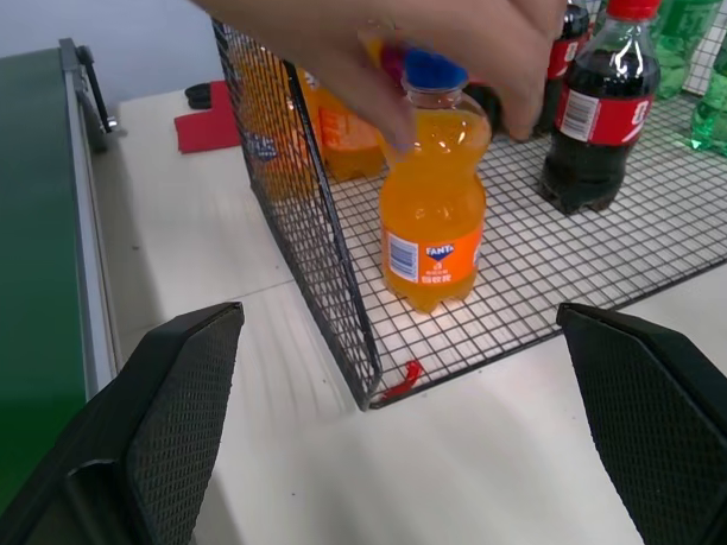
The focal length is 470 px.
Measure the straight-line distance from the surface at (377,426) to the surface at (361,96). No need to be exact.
17 cm
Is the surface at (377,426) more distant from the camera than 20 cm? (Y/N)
Y
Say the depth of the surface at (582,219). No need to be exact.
38 cm
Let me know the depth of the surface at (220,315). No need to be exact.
9 cm
